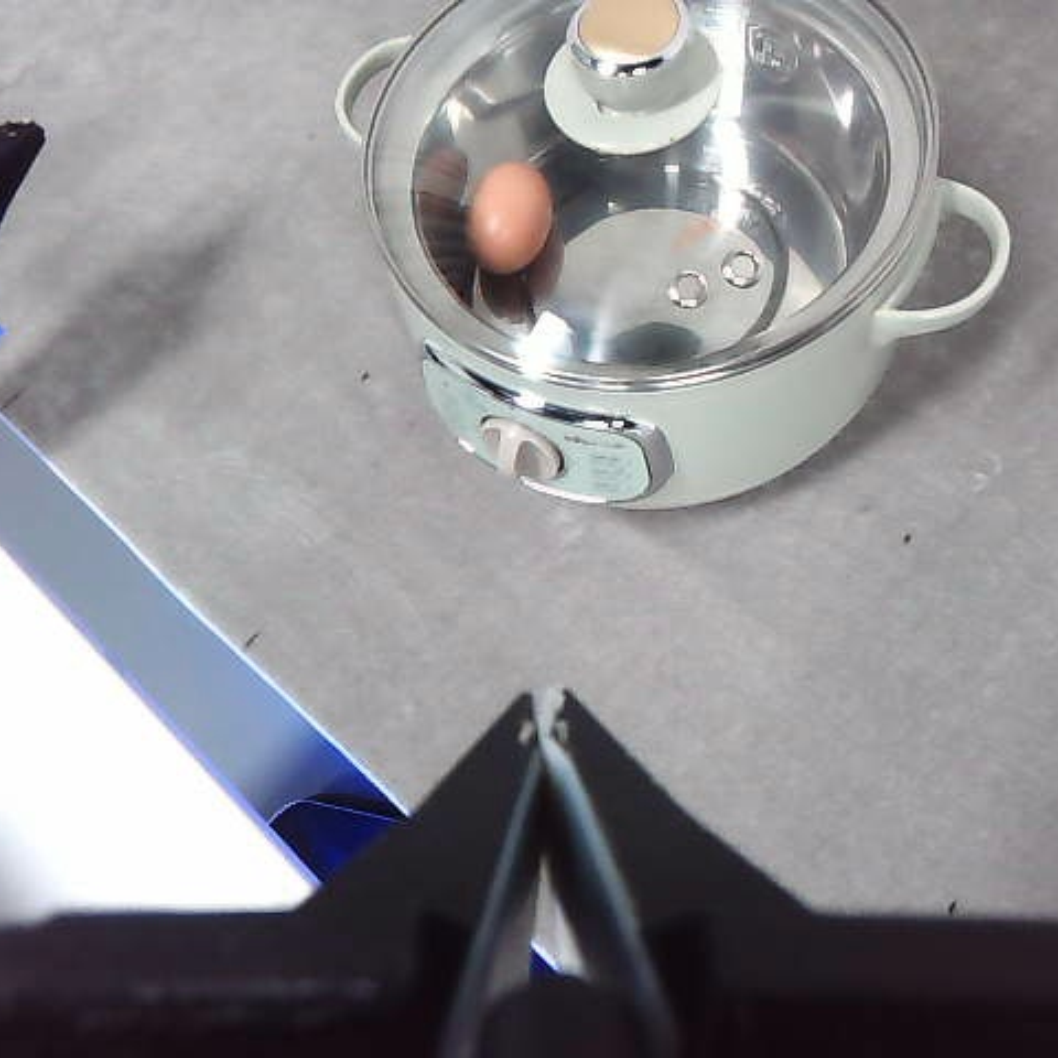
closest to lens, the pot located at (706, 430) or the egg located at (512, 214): pot
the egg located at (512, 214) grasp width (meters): 0.041
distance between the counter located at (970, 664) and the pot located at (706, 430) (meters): 0.170
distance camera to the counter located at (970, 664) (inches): 17.8
